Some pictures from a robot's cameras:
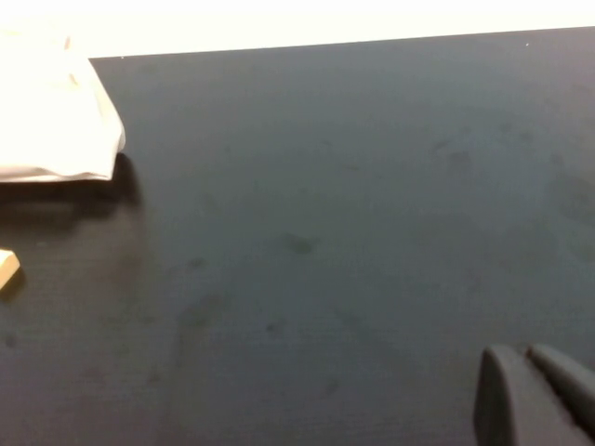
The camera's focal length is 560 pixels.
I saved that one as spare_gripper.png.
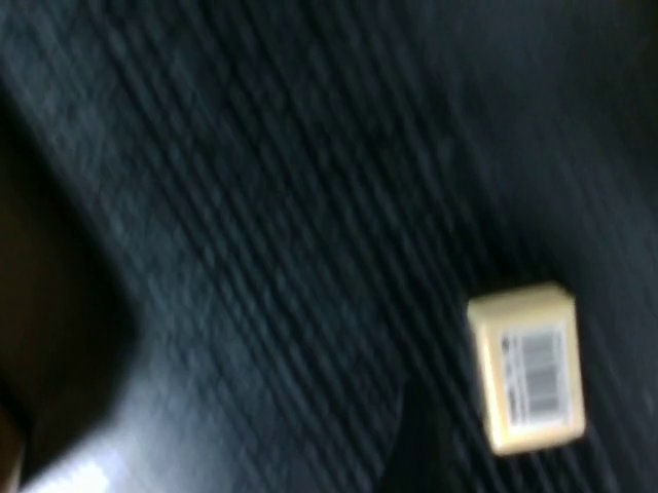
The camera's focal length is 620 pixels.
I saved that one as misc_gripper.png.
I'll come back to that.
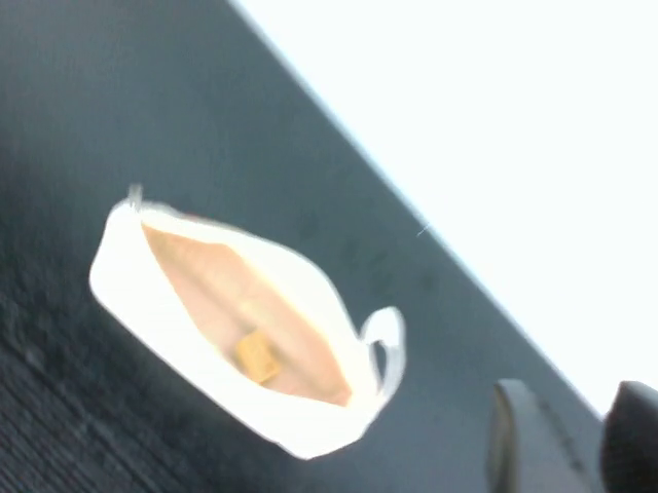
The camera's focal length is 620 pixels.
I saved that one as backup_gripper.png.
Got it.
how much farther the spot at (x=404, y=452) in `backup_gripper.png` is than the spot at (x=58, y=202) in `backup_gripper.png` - 69 mm
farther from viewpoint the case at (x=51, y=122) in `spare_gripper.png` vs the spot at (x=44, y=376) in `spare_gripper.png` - the case at (x=51, y=122) in `spare_gripper.png`
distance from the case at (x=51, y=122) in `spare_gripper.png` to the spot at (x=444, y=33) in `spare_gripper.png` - 346 mm
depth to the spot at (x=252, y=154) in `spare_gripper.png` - 351 mm
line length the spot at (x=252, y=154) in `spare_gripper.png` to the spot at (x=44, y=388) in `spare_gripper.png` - 182 mm
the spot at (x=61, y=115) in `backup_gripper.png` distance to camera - 389 mm
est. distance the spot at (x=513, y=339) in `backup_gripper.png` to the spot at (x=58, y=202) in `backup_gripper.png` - 355 mm
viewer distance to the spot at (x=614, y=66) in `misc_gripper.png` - 125 mm
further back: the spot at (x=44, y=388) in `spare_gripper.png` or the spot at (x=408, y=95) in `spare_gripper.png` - the spot at (x=408, y=95) in `spare_gripper.png`
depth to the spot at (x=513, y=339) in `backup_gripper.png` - 505 mm
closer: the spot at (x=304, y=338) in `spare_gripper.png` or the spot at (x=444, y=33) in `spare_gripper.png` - the spot at (x=304, y=338) in `spare_gripper.png`
